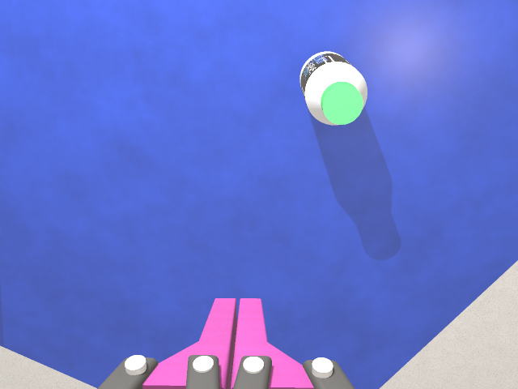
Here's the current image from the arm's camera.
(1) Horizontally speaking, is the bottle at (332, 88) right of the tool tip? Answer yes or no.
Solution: yes
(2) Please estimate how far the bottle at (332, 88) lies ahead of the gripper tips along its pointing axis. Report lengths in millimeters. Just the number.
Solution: 226
